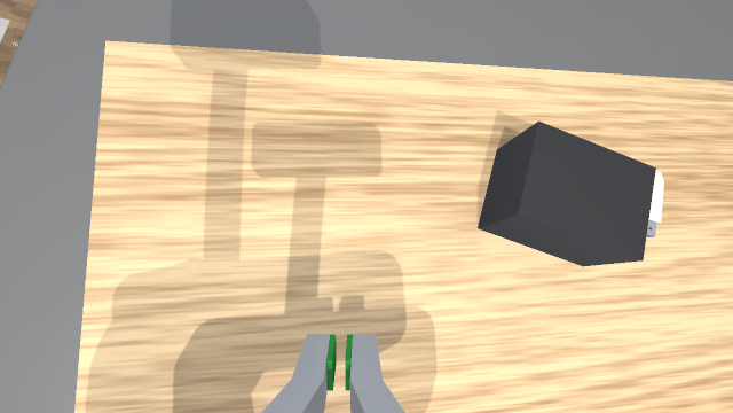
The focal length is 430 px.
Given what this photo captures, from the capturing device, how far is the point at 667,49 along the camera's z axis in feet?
0.980

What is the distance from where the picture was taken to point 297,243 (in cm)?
22.3

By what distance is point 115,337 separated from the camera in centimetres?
19.9

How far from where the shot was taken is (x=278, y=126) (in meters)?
0.234

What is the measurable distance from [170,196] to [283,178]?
5.7 centimetres

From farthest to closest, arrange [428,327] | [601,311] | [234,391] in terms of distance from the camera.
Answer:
1. [601,311]
2. [428,327]
3. [234,391]

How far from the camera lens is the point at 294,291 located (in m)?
0.218

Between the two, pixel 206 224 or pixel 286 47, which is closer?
pixel 206 224

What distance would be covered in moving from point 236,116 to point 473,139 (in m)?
0.136

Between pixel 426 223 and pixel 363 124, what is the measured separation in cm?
6.6

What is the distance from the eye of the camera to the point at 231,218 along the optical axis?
0.219 metres

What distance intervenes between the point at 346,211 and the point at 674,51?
260 mm

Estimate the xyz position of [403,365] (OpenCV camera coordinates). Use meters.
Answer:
(0.019, 0.082, 0.221)

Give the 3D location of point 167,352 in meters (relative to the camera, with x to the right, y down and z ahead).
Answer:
(-0.093, 0.069, 0.202)

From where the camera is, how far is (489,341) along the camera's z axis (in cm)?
23.2

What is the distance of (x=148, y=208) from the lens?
8.38 inches

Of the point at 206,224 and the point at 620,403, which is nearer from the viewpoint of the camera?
the point at 206,224
